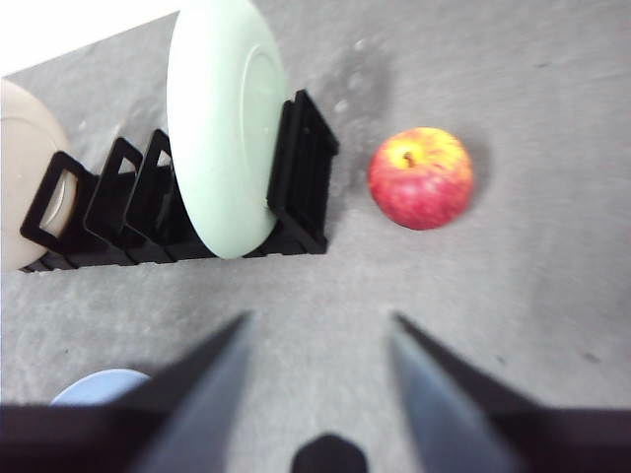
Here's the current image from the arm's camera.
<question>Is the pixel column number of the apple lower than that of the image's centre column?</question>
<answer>no</answer>
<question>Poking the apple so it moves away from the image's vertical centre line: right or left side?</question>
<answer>left</answer>
